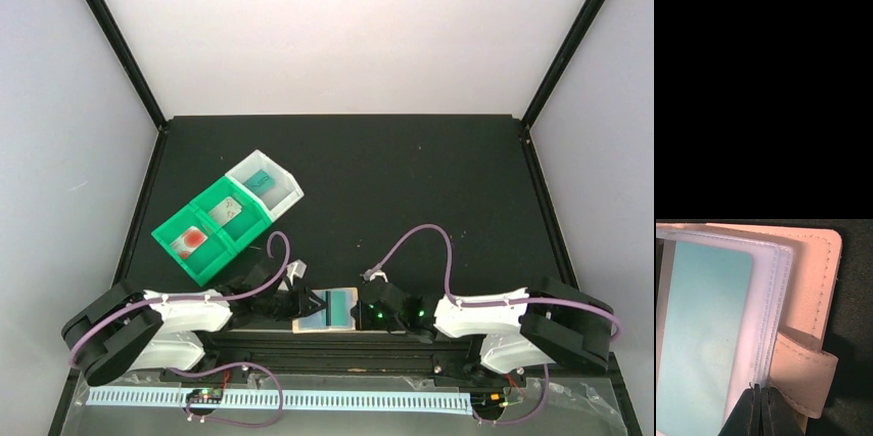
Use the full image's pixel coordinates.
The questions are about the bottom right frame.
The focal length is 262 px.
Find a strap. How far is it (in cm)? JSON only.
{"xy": [806, 373], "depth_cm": 8.8}
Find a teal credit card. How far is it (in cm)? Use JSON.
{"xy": [700, 343], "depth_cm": 10.5}
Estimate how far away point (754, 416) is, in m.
0.074
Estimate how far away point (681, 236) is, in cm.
10.8
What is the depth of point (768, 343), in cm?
9.3
